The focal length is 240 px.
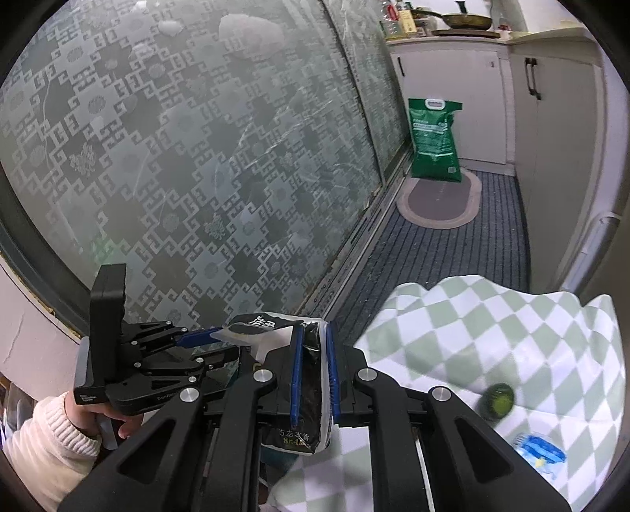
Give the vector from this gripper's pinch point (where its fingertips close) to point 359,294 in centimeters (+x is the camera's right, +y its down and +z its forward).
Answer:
(14.7, 5.8, 65.2)

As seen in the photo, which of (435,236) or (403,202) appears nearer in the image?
(435,236)

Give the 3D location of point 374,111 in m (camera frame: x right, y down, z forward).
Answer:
(0.251, -0.645, 0.842)

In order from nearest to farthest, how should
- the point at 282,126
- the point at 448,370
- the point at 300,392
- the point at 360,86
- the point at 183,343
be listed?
the point at 300,392 → the point at 448,370 → the point at 183,343 → the point at 282,126 → the point at 360,86

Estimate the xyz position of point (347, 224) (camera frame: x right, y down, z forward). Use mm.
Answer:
(108, -134, 769)

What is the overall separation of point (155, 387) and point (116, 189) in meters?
0.274

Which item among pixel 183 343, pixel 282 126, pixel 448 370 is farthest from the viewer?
pixel 282 126

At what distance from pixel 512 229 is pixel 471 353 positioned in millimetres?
880

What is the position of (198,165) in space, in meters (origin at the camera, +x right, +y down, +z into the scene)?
(-0.191, -0.166, 0.343)

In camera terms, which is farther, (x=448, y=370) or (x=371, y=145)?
(x=371, y=145)

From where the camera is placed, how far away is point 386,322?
0.200m

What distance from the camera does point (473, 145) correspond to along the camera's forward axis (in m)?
0.923

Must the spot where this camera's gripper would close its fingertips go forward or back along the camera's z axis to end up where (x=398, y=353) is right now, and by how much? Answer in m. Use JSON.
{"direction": "forward", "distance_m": 0.050}

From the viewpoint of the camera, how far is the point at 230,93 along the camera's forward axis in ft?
1.124

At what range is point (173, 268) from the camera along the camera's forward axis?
34.9 cm

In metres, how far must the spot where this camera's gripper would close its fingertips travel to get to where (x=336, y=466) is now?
0.111

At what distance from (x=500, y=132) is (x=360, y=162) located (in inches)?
31.40

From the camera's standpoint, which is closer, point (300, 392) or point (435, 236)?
point (300, 392)

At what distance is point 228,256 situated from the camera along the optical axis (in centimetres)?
43.7

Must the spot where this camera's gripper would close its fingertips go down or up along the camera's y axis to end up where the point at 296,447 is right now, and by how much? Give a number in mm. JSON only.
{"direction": "down", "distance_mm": 47}

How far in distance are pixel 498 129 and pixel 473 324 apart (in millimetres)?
1192

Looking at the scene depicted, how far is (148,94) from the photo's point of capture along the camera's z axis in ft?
0.755

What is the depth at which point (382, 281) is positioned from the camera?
78.4cm

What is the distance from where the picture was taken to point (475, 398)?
13.2cm

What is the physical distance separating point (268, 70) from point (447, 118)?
912mm

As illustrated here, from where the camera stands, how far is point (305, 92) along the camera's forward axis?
488 mm

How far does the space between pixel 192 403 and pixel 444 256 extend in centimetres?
85.6
